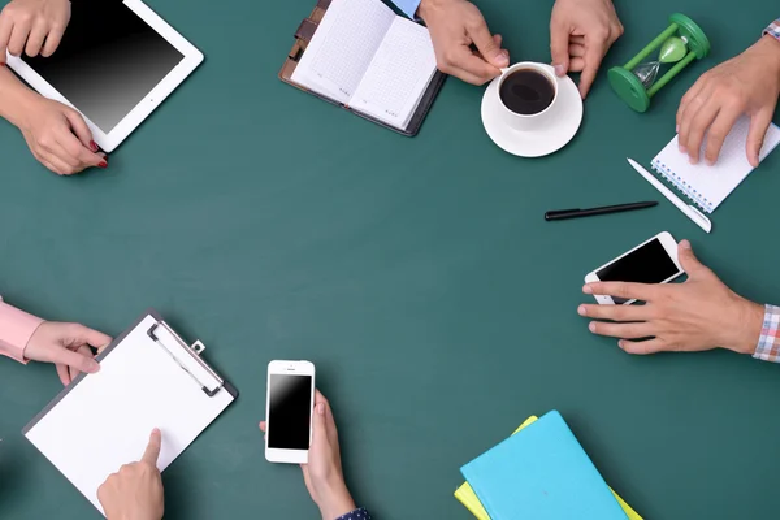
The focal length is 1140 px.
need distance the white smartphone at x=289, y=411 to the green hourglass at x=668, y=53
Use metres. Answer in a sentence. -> The distance is about 0.63 meters.
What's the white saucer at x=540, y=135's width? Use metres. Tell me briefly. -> 0.12 meters
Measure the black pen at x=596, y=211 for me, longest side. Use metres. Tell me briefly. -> About 0.14 meters, I think.
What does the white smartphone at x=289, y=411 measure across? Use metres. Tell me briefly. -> Somewhere near 0.05 meters.
